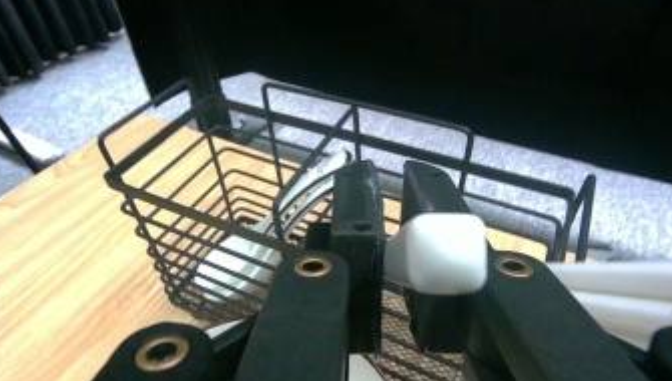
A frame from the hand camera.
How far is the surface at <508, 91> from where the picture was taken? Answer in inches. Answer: about 42.6 in
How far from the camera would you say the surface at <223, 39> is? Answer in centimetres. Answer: about 139.8 cm
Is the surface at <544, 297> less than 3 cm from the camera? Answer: nope
